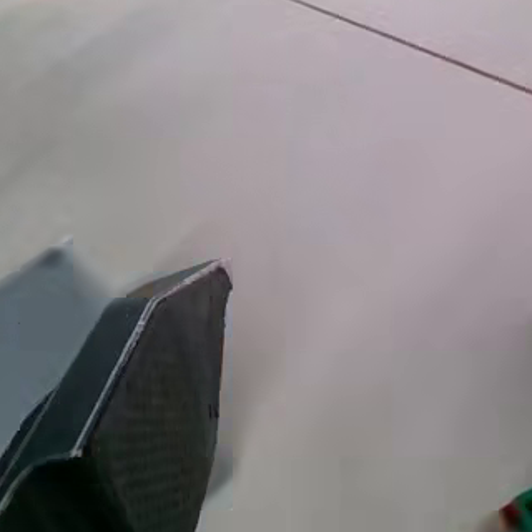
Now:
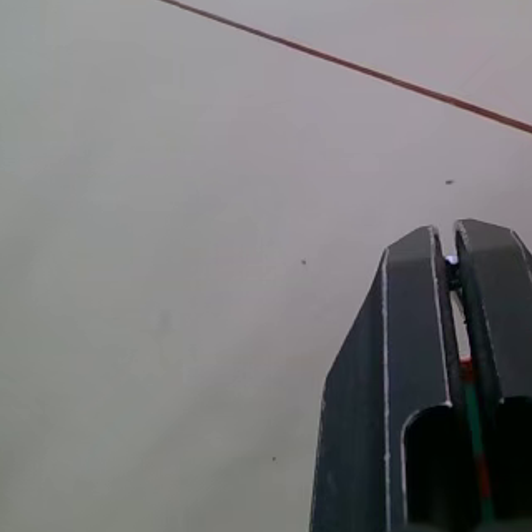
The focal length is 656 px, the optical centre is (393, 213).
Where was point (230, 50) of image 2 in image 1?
[421, 64]
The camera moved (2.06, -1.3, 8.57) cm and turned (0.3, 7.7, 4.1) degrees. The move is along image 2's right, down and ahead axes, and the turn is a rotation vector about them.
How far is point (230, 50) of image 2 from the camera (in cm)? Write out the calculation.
In image 1: (421, 64)
Lens distortion: small
Without the rotation = (421, 64) rotated by (-0.3, -7.7, -4.1) degrees = (322, 69)
Disparity in x = 322 - 230 = 92 px
Pixels from centre = 322 - 393 = -71 px
Depth = (focal length · move right - pixels from centre · move ahead) / disparity = (656 · 2.06 - (-71) · 8.57) / 92 = (1351.36 - (-608.47)) / 92 = 1959.83 / 92 = 21.3 cm
